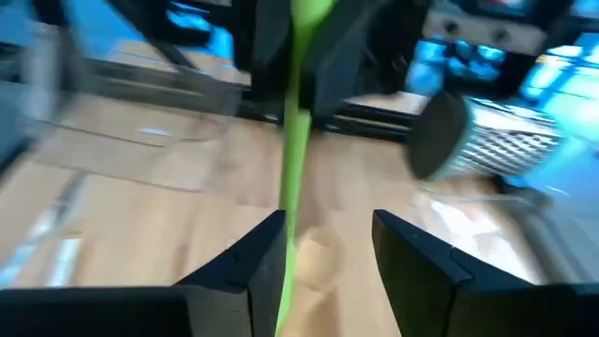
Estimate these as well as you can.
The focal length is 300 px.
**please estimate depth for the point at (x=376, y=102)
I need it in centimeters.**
65

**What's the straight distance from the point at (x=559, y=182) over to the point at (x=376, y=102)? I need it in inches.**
14

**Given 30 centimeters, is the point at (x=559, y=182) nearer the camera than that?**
No.

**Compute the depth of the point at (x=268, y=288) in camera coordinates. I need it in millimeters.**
74

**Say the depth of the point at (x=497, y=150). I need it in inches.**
18

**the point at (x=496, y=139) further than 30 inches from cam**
No.

